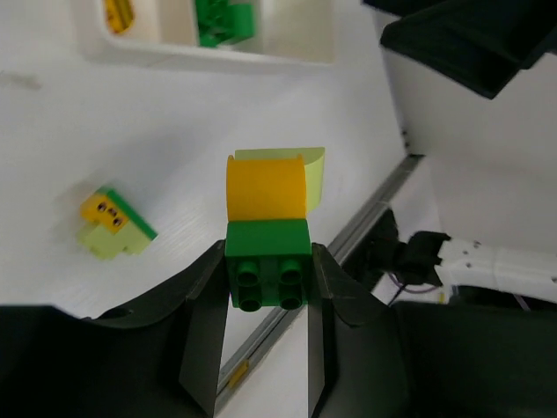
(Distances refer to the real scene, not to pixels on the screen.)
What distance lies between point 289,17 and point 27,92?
12.33 inches

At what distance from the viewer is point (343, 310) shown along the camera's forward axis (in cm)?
7.7

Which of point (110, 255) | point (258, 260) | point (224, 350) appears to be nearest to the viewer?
point (258, 260)

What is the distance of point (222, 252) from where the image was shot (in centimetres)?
12.8

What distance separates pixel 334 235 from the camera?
0.597 metres

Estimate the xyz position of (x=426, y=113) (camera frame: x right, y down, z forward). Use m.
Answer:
(0.311, -0.201, 0.726)

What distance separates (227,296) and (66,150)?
0.852 ft

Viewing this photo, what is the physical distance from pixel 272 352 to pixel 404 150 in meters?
0.497

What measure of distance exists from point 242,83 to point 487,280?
0.436 metres

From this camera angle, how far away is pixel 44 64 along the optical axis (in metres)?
0.291

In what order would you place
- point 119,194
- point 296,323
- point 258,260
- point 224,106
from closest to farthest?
point 258,260 < point 119,194 < point 224,106 < point 296,323

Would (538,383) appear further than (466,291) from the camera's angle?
No

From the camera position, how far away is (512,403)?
0.029 m

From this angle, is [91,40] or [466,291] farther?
[466,291]

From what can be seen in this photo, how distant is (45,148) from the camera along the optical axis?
297 mm

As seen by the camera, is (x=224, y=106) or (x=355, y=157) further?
(x=355, y=157)

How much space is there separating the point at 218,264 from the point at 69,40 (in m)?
0.300

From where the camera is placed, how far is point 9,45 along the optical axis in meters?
0.275

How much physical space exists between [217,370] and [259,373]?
41.6 centimetres

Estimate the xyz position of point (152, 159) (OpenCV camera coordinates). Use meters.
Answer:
(-0.133, -0.052, 0.364)

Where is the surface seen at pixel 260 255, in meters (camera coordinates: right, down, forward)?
(-0.006, 0.017, 0.125)

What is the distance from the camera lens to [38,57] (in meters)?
0.288

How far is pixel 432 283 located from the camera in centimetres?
55.7
